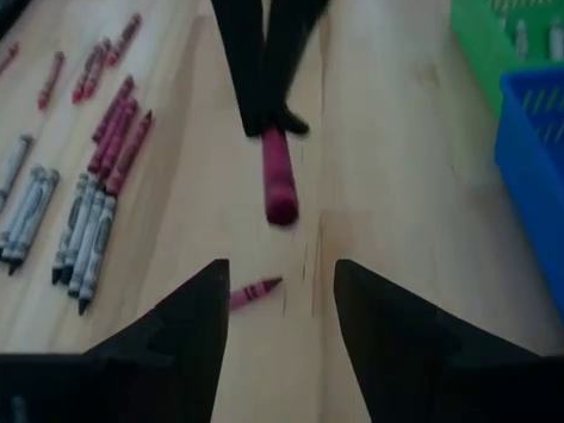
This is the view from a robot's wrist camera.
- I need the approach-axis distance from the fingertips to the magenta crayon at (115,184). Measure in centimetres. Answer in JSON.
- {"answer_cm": 18.9}
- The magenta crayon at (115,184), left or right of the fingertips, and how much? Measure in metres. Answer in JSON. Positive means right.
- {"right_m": -0.118}
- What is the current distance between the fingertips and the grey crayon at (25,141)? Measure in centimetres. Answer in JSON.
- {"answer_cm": 32.6}
